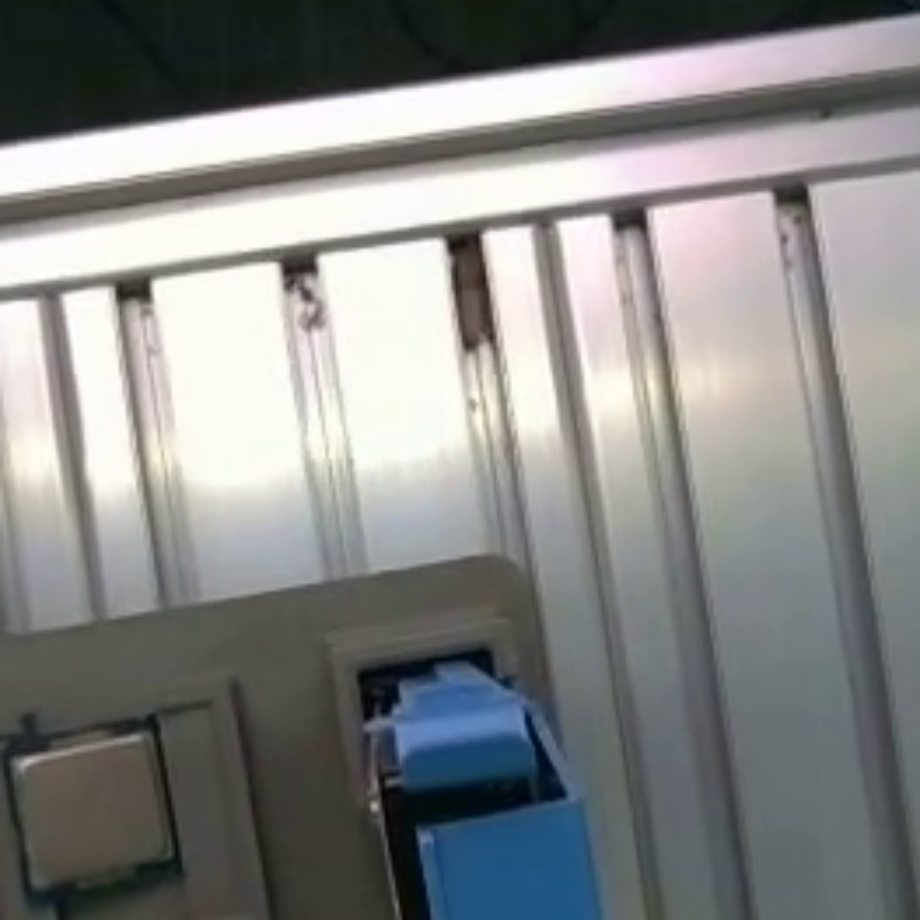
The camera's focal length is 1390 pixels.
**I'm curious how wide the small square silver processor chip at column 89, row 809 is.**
about 0.032 meters

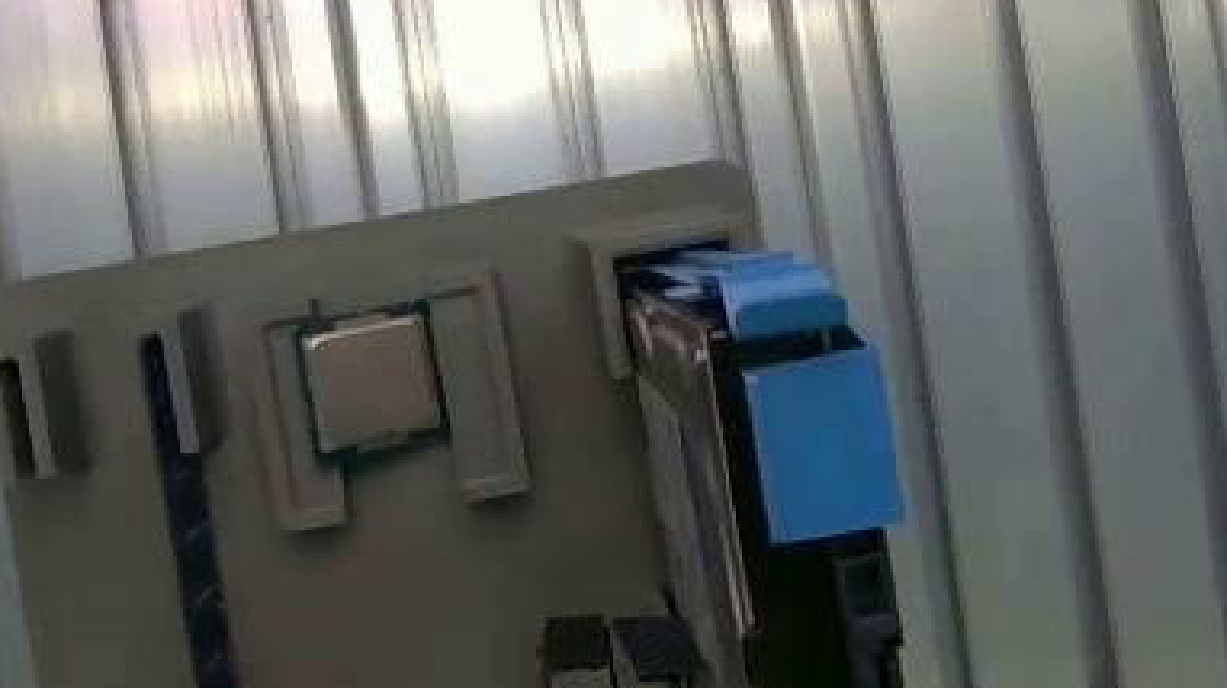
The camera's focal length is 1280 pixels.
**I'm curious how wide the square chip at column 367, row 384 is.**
about 0.031 meters

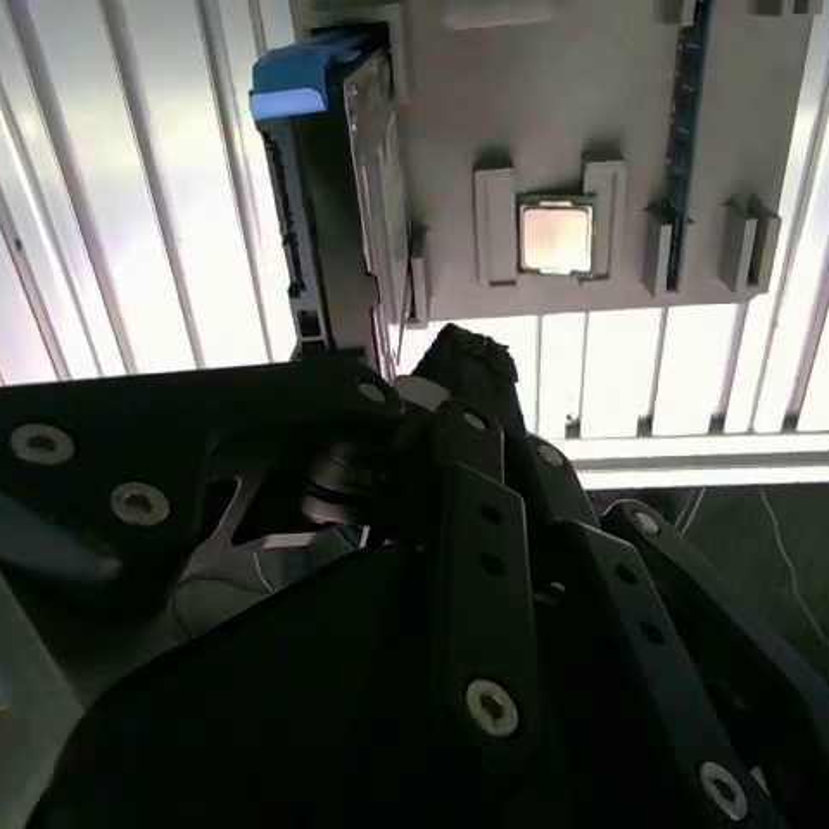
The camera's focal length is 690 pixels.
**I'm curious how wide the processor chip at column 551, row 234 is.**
about 0.033 meters

